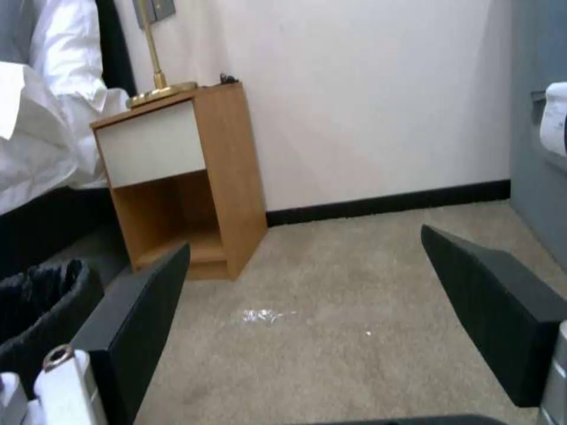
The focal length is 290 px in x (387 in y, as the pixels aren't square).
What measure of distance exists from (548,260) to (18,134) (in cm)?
127.8

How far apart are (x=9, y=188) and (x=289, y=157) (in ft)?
2.62

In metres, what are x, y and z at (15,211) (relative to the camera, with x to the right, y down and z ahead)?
(-0.703, 0.004, 0.758)

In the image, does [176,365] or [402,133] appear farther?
[402,133]

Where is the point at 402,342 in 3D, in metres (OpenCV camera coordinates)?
(0.230, 0.193, 0.560)

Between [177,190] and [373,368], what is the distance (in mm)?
968

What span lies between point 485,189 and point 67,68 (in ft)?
4.67

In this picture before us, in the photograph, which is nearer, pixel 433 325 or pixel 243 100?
pixel 433 325

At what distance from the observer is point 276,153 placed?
1.10 metres

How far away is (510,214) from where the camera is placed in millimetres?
836

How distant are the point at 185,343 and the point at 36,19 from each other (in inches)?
38.62

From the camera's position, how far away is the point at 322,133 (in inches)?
40.50

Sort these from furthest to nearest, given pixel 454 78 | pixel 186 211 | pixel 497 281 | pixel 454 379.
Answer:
pixel 186 211, pixel 454 78, pixel 454 379, pixel 497 281

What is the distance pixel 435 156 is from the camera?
37.02 inches

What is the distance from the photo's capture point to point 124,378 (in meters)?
0.08

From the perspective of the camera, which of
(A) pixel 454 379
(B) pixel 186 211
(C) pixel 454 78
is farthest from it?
(B) pixel 186 211

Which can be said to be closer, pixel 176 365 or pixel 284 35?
pixel 176 365

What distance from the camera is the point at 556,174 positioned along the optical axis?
1.870ft

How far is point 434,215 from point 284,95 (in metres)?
0.58

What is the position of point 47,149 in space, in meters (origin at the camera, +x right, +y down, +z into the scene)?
(-0.636, -0.121, 0.777)

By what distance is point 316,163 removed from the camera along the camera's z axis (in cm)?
106.4

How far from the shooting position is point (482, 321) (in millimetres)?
92

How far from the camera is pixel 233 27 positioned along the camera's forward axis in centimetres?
102.8
